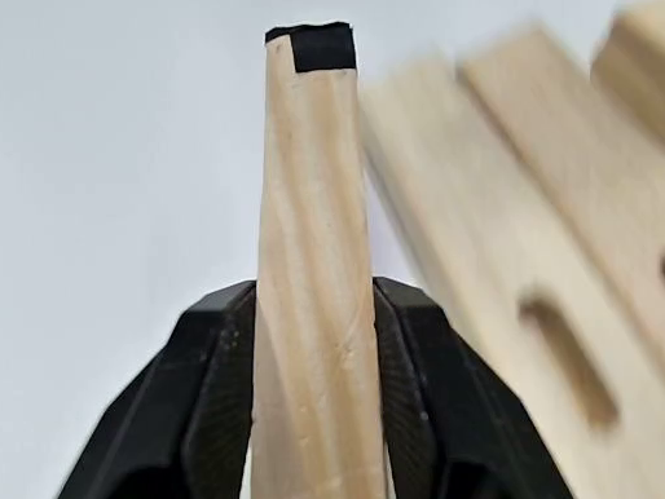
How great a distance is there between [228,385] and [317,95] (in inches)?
3.27

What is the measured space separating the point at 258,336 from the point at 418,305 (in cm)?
3.6

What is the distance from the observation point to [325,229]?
96 mm

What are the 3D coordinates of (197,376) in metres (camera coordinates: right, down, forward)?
(-0.022, 0.020, 0.061)

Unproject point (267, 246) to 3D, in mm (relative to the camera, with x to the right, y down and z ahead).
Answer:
(-16, -1, 97)

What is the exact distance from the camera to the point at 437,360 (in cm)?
6.3

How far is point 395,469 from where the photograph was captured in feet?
0.229

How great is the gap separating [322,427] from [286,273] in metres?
0.035

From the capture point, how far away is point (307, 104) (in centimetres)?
11.3

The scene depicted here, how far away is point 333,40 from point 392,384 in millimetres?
102

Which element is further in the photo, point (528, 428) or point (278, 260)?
point (278, 260)

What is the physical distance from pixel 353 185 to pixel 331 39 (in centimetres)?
5.2

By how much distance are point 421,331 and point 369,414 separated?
21 millimetres

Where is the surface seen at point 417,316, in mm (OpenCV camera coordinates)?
(16, 13, 74)

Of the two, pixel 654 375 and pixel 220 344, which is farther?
pixel 654 375

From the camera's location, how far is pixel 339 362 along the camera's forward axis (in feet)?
0.266

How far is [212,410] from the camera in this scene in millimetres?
61

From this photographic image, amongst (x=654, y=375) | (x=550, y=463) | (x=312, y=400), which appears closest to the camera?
(x=550, y=463)

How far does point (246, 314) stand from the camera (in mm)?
83

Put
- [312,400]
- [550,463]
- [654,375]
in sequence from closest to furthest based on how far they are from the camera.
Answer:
[550,463], [312,400], [654,375]

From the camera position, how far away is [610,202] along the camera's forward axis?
12.9cm

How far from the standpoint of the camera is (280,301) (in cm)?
8.9

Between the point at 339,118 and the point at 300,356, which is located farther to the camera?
the point at 339,118
